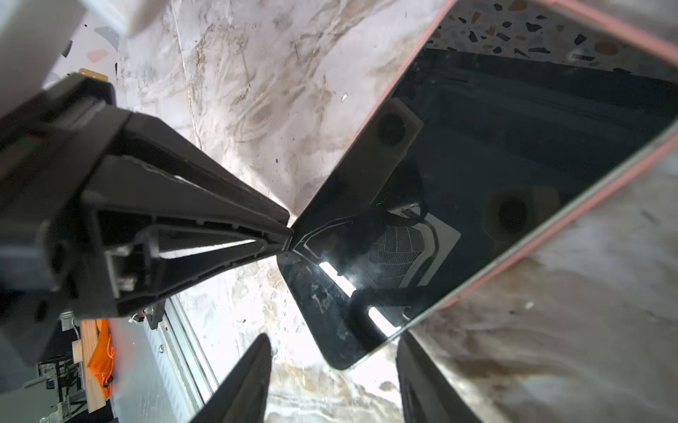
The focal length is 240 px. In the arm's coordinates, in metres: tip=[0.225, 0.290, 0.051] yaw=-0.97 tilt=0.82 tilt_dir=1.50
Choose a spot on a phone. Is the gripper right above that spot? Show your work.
Phone: at (526, 113)
Where the gripper would land: (356, 328)
Error right in the image ~ 0.060 m
Error up in the image ~ 0.079 m
Image right, in the arm's axes = (cos(yaw), sin(yaw)) = (cos(-0.97), sin(-0.97)) = (0.565, -0.825)
Image up, in the arm's axes = (-sin(yaw), cos(yaw)) = (0.825, 0.565)
Move = error right * image right + error up * image up = 0.060 * (0.565, -0.825) + 0.079 * (0.825, 0.565) = (0.099, -0.005) m
Goal = tip + move = (0.225, 0.290) + (0.099, -0.005) = (0.324, 0.285) m
Length of the move = sqrt(0.099**2 + (-0.005)**2) = 0.099 m
Lined up (within 0.02 m)? 0.099 >= 0.02, so no
